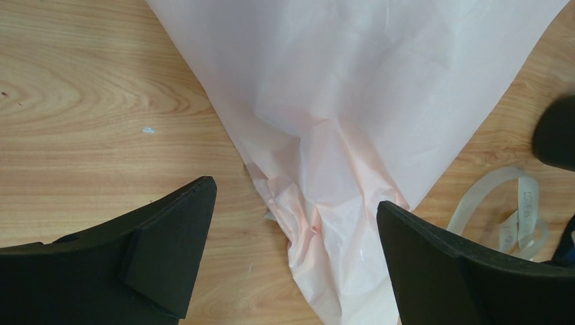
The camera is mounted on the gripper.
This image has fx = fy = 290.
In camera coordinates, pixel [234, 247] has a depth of 29.2 cm.
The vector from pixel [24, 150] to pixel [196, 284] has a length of 18.3 cm.
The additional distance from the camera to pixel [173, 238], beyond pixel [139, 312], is 2.2 cm.
